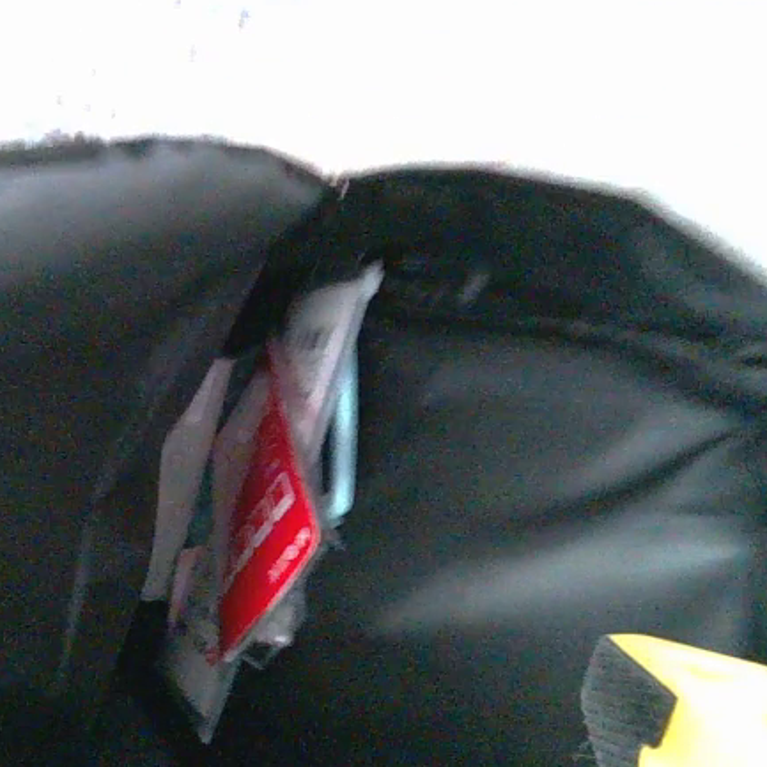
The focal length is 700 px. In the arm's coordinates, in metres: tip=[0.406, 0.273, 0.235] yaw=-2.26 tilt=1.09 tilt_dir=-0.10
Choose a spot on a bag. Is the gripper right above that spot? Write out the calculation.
Bag: at (604, 420)
Spot straight below the gripper: (751, 676)
Offset right in the picture: about -0.032 m
Offset up in the picture: about 0.100 m
Picture right, in the arm's axes = (cos(yaw), sin(yaw)) = (cos(-2.26), sin(-2.26)) = (-0.636, -0.772)
Picture up, in the arm's axes = (-sin(yaw), cos(yaw)) = (0.772, -0.636)
Move = offset right * picture right + offset up * picture up = -0.032 * (-0.636, -0.772) + 0.100 * (0.772, -0.636) = (0.098, -0.039) m
New position = tip + move = (0.406, 0.273) + (0.098, -0.039) = (0.504, 0.234) m
Distance to move = sqrt(0.098^2 + (-0.039)^2) = 0.105 m
Lined up (within 0.02 m)? 0.105 >= 0.02, so no
